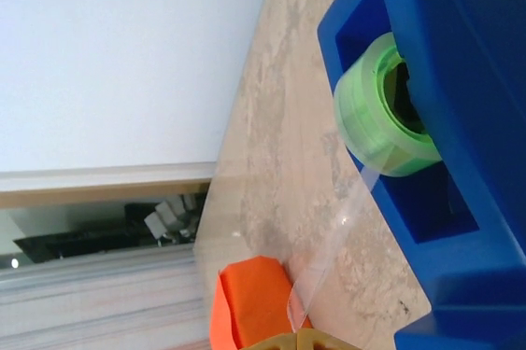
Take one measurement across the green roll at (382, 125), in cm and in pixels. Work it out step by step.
True size ≈ 4.1 cm
Edge pixels: (358, 59), (402, 176)
Size in the image = √((402 - 358)² + (176 - 59)²) = 125 px
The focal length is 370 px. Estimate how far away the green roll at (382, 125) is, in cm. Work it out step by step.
Distance from the camera = focal length · true size / size in the image = 370 · 4.1 / 125 = 12.1 cm
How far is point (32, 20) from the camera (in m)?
0.38
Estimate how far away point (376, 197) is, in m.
0.15
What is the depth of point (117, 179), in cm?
67.6
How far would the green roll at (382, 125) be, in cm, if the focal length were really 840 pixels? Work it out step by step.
Distance from the camera = focal length · true size / size in the image = 840 · 4.1 / 125 = 27.6 cm
